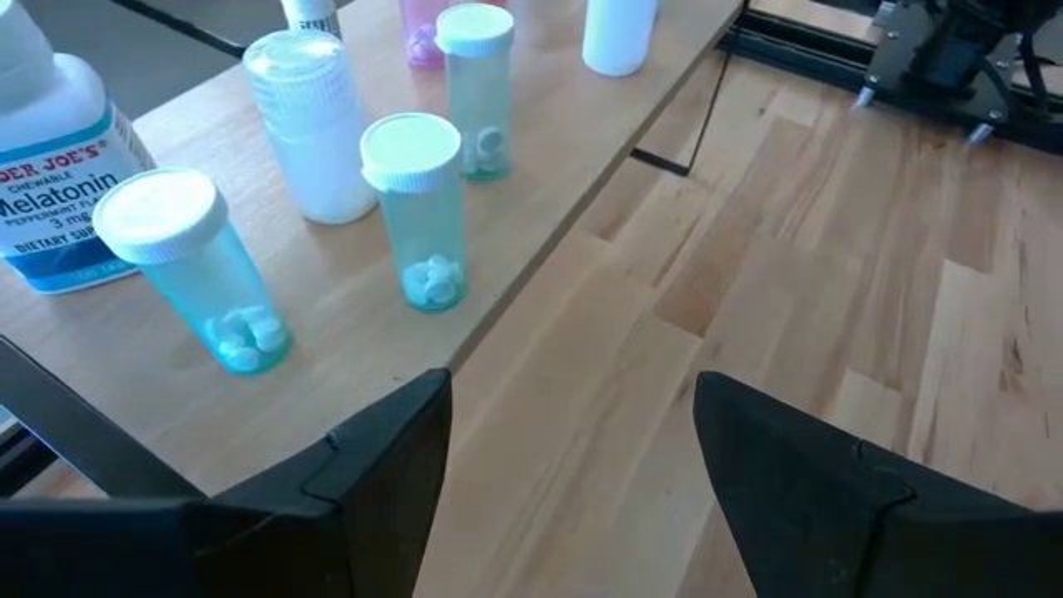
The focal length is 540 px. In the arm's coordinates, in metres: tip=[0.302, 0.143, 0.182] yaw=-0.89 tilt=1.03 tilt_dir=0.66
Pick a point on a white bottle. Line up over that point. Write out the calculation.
White bottle: at (618, 32)
Where the gripper would land: (545, 596)
Offset right in the image: about 0.031 m
Offset up in the image: about 0.215 m
Image right, in the arm's axes = (cos(yaw), sin(yaw)) = (cos(-0.89), sin(-0.89)) = (0.629, -0.777)
Image up, in the arm's axes = (-sin(yaw), cos(yaw)) = (0.777, 0.629)
Move = offset right * image right + offset up * image up = 0.031 * (0.629, -0.777) + 0.215 * (0.777, 0.629) = (0.187, 0.111) m
New position = tip + move = (0.302, 0.143) + (0.187, 0.111) = (0.489, 0.254) m
Distance to move = sqrt(0.187^2 + 0.111^2) = 0.217 m
Lined up already (within 0.02 m)? 0.217 >= 0.02, so no
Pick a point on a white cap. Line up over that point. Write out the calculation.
White cap: at (160, 215)
Where the gripper would land: (545, 596)
Offset right in the image: about -0.095 m
Offset up in the image: about 0.036 m
Image right, in the arm's axes = (cos(yaw), sin(yaw)) = (cos(-0.89), sin(-0.89)) = (0.629, -0.777)
Image up, in the arm's axes = (-sin(yaw), cos(yaw)) = (0.777, 0.629)
Move = offset right * image right + offset up * image up = -0.095 * (0.629, -0.777) + 0.036 * (0.777, 0.629) = (-0.032, 0.096) m
New position = tip + move = (0.302, 0.143) + (-0.032, 0.096) = (0.270, 0.239) m
Distance to move = sqrt((-0.032)^2 + 0.096^2) = 0.101 m
Lined up already (within 0.02 m)? 0.101 >= 0.02, so no
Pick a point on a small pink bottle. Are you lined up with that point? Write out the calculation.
Small pink bottle: at (422, 40)
Where the gripper would land: (545, 596)
Offset right in the image: about -0.066 m
Offset up in the image: about 0.218 m
Image right, in the arm's axes = (cos(yaw), sin(yaw)) = (cos(-0.89), sin(-0.89)) = (0.629, -0.777)
Image up, in the arm's axes = (-sin(yaw), cos(yaw)) = (0.777, 0.629)
Move = offset right * image right + offset up * image up = -0.066 * (0.629, -0.777) + 0.218 * (0.777, 0.629) = (0.128, 0.188) m
New position = tip + move = (0.302, 0.143) + (0.128, 0.188) = (0.430, 0.331) m
Distance to move = sqrt(0.128^2 + 0.188^2) = 0.227 m
Lined up (within 0.02 m)? 0.227 >= 0.02, so no
